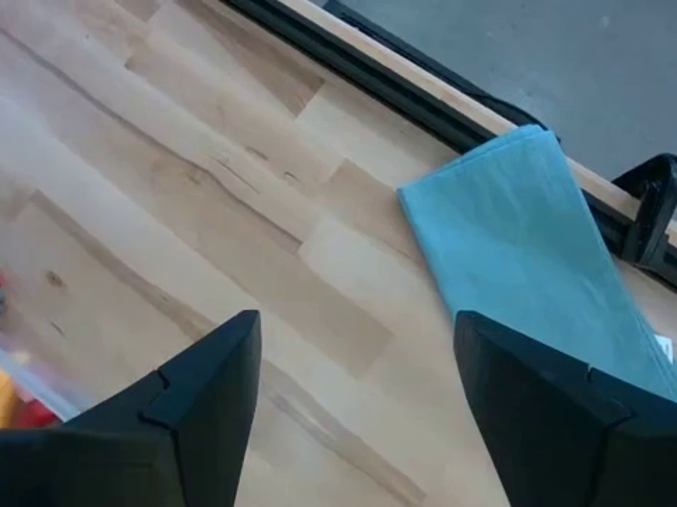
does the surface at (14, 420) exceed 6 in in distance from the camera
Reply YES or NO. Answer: YES
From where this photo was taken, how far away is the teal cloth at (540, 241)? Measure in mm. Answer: Roughly 332 mm
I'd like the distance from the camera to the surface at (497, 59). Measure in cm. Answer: Roughly 129.8 cm
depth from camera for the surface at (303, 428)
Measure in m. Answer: Roughly 0.336 m
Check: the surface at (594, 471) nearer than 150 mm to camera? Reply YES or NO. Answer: YES
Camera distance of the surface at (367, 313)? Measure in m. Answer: Roughly 0.346 m
